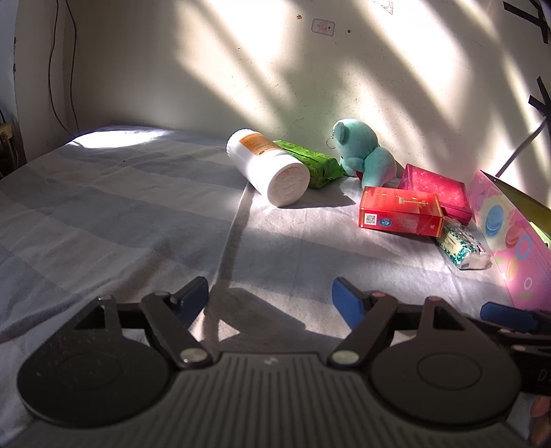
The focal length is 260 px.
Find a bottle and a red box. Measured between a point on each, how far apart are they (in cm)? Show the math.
Bottle: pixel (278, 176), depth ≈ 23.6 cm
Red box: pixel (385, 209), depth ≈ 23.4 cm
Difference across the image ≈ 10.9 cm
Depth difference = 23.6 − 23.4 = 0.2 cm
Straight-line distance = √(difference across the image² + depth difference²) = √(10.9² + 0.2²) = 10.9 cm
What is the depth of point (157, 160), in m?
0.321
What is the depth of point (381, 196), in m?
0.253
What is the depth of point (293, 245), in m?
0.214
